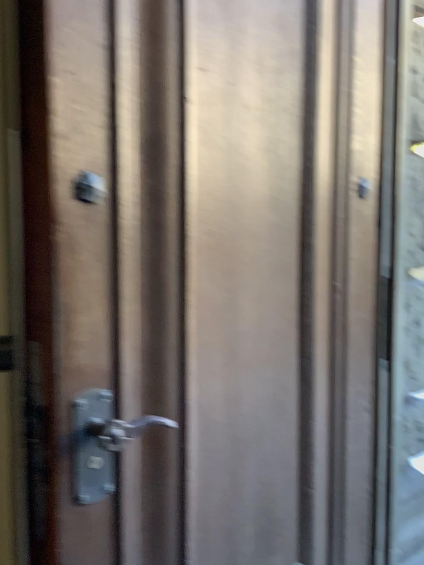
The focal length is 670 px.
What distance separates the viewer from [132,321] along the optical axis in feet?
4.51

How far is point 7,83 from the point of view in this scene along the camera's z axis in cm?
203

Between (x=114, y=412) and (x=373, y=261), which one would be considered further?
(x=373, y=261)

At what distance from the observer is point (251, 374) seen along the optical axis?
1.66 meters

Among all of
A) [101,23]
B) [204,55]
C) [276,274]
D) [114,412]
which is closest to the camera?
[101,23]

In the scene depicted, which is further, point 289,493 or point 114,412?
point 289,493

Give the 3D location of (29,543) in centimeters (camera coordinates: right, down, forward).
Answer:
(-36, 51, 133)

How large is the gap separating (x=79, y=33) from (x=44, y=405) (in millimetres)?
699

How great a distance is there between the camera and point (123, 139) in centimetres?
132

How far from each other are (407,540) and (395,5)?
2011 mm

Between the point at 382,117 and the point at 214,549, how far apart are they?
1.27m

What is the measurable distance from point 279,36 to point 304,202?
415mm

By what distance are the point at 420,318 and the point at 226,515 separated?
1.49 metres

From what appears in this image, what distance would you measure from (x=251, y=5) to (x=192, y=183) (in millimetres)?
469

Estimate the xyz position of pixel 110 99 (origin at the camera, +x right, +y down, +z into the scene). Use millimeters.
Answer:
(-195, -354, 1282)

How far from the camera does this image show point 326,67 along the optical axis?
175 cm

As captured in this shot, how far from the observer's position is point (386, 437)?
2166 mm

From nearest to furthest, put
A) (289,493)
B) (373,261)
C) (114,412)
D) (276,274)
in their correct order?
(114,412) < (276,274) < (289,493) < (373,261)

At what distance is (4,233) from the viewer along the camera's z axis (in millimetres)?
2144

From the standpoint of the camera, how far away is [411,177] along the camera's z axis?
257cm

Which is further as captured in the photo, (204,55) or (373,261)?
(373,261)

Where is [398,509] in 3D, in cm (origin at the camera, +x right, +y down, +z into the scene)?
(74, 90, 276)

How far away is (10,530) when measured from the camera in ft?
7.39
